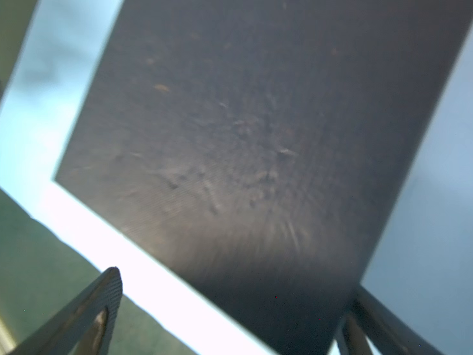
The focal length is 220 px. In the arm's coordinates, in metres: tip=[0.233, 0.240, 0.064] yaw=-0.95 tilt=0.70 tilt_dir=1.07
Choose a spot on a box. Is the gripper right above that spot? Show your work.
Box: pixel (254, 119)
Going straight down, the gripper lands at: (216, 278)
Offset right in the image: about 0.021 m
Offset up in the image: about 0.060 m
Image right, in the arm's axes = (cos(yaw), sin(yaw)) = (cos(-0.95), sin(-0.95)) = (0.582, -0.813)
Image up, in the arm's axes = (-sin(yaw), cos(yaw)) = (0.813, 0.582)
Move = offset right * image right + offset up * image up = 0.021 * (0.582, -0.813) + 0.060 * (0.813, 0.582) = (0.061, 0.018) m
Target = tip + move = (0.233, 0.240) + (0.061, 0.018) = (0.294, 0.258) m
Distance to move = sqrt(0.061^2 + 0.018^2) = 0.064 m
Lined up (within 0.02 m)? 0.064 >= 0.02, so no
